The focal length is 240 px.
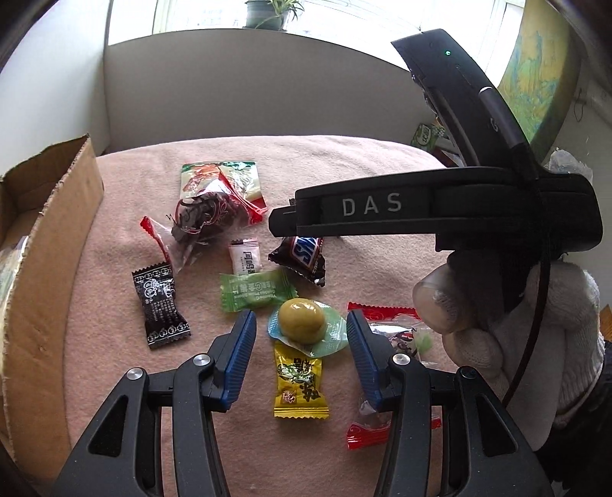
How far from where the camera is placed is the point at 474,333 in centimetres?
7.3

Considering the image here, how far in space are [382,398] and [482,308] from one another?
0.051 metres

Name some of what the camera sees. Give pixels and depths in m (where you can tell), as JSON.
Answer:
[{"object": "black sachet", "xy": [161, 308], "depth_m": 0.118}, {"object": "green candy", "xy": [256, 293], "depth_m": 0.143}, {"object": "cardboard box", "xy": [50, 237]}, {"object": "yellow packet", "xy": [300, 382], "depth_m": 0.110}, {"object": "clear green wrapper", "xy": [302, 325]}]

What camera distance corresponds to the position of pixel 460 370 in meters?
0.064

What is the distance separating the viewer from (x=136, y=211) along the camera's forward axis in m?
0.167

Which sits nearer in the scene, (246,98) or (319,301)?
(319,301)

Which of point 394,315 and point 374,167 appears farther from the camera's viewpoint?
point 374,167

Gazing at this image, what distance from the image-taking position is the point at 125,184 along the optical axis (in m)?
0.183

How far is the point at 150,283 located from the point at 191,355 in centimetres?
5.2

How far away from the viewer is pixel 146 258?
0.145m

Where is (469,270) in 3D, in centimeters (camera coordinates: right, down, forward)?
(6.7, 0.6, 7.6)

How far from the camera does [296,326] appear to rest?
124 mm

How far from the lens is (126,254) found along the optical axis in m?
0.141

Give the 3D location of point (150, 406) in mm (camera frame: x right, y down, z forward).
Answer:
(-53, 54, 57)

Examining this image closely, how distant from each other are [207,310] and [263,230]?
77mm

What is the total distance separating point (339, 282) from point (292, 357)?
0.067m

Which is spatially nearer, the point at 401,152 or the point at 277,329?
the point at 277,329

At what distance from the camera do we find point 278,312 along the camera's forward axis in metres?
0.131
